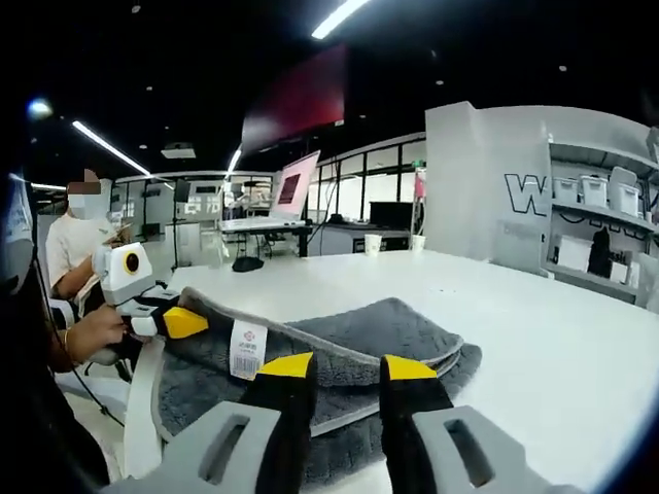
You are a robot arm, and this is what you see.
Find the difference in distance from the camera, the towel located at x=396, y=329 versus pixel x=249, y=351. -> Around 9.9 cm deeper.
Find the difference in distance from the camera, pixel x=250, y=169 versus pixel x=212, y=347. -> Around 531.7 cm deeper.
Find the difference in distance from the camera, pixel x=213, y=167 versus pixel x=312, y=289. -> Around 465.0 cm deeper.
Find the difference in distance from the camera, pixel x=324, y=167 versus pixel x=429, y=352. -> Around 543.9 cm deeper.
How far is the towel located at x=396, y=329 from pixel x=212, y=347? -> approx 20.8 cm
